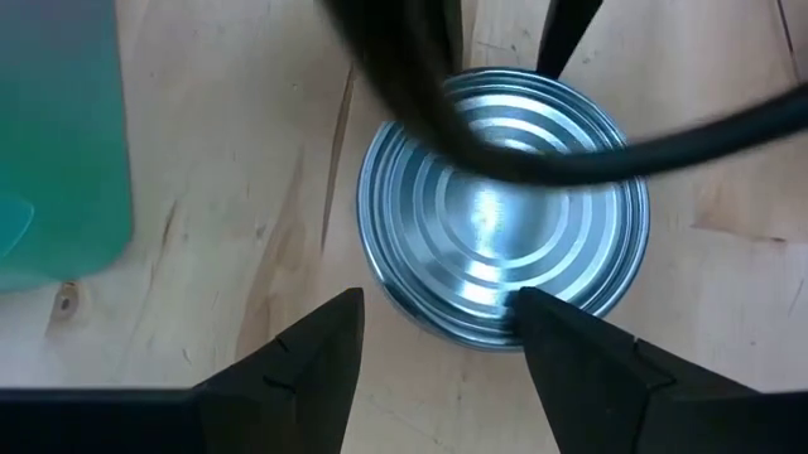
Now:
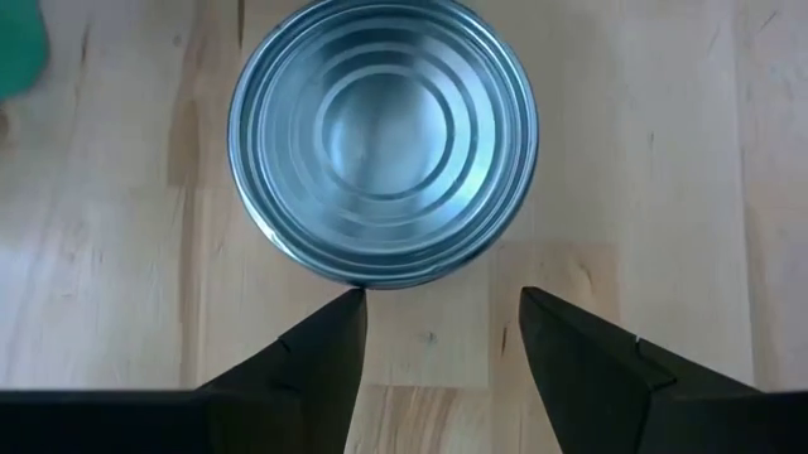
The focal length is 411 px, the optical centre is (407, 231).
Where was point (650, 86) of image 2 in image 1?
[731, 333]
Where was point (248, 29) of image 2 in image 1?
[332, 228]
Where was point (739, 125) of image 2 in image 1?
out of view
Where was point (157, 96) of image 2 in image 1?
[232, 287]
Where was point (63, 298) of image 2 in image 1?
out of view
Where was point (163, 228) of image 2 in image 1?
hidden
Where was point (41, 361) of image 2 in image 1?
out of view
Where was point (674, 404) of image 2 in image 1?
on the gripper
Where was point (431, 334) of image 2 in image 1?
out of view
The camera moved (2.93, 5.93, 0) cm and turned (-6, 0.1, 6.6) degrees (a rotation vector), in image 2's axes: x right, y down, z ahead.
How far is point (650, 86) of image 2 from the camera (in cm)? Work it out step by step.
Match in image 1: (731, 333)
Lens distortion: small
Corrected for the turn = (731, 333) rotated by (6, -0.1, -6.6) degrees = (732, 251)
Shift in y = 251 − 86 = 165 px
Pixels from centre = 251 − 231 = 20 px
Depth = (focal length × move down − pixels from centre × move ahead) ÷ shift = (411 × 5.93 − 20 × 0) ÷ 165 = (2437.23 − 0) ÷ 165 = 2437.23 ÷ 165 = 14.8 cm
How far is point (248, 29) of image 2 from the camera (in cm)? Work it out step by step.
Match in image 1: (332, 228)
Lens distortion: small
Corrected for the turn = (332, 228) rotated by (6, -0.1, -6.6) degrees = (329, 194)
Shift in y = 194 − 29 = 165 px
Pixels from centre = 194 − 231 = -37 px
Depth = (focal length × move down − pixels from centre × move ahead) ÷ shift = (411 × 5.93 − (-37) × 0) ÷ 165 = (2437.23 − 0) ÷ 165 = 2437.23 ÷ 165 = 14.8 cm
